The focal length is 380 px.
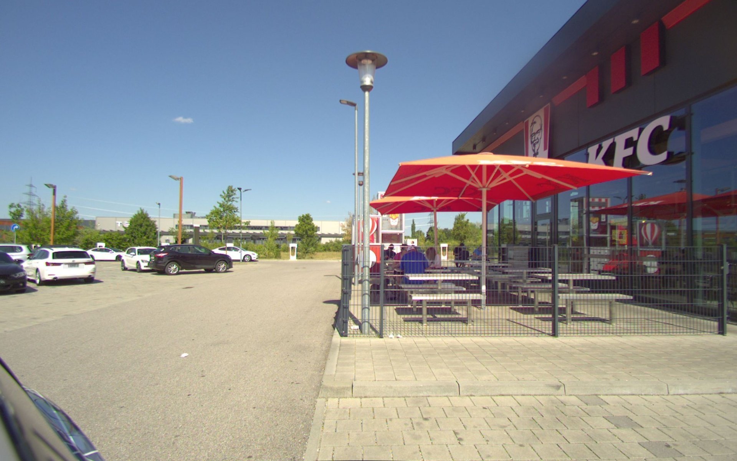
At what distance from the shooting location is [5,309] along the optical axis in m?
9.58

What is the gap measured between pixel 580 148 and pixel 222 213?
26.2 meters

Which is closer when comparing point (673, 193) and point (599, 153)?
point (599, 153)

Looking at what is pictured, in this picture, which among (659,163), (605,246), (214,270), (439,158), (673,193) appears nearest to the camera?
(439,158)

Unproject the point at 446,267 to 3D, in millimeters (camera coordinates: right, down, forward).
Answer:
(1935, 861, 8847)

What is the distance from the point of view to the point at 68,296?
1200 cm

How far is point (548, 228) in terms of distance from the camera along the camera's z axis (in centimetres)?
1274

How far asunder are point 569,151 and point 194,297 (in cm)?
1218

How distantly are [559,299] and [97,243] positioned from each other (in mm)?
49776

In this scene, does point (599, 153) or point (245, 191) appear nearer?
point (599, 153)

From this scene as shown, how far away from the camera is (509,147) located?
53.5 feet

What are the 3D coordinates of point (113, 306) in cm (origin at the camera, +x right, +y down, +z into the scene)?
(-650, 196, 1000)

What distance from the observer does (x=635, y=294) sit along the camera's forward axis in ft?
29.9

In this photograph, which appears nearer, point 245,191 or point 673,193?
point 673,193

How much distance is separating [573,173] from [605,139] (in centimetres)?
397

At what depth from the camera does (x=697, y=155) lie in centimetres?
746

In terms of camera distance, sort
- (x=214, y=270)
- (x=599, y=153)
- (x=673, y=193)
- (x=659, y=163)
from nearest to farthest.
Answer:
1. (x=659, y=163)
2. (x=599, y=153)
3. (x=673, y=193)
4. (x=214, y=270)

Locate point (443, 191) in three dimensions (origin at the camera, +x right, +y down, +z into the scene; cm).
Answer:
(201, -92, 949)

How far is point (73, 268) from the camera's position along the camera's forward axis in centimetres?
1499

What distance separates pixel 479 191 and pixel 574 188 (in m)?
2.10

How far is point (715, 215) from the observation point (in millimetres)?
13274

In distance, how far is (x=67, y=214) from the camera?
30.4 meters

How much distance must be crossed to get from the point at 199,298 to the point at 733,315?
11.9 meters
